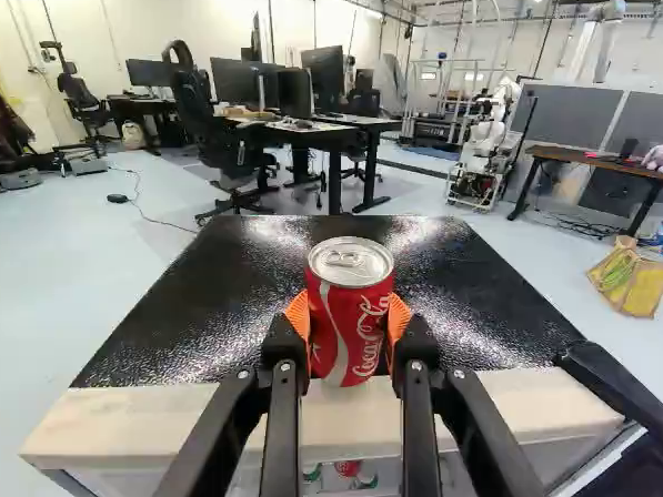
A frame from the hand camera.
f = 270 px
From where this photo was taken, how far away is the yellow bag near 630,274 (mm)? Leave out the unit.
1372
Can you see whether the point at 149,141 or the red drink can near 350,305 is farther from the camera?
point at 149,141
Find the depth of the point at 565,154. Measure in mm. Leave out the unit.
2182
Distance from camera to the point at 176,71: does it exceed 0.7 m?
yes
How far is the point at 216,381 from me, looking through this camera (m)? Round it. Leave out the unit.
0.23
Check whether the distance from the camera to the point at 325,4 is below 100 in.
no
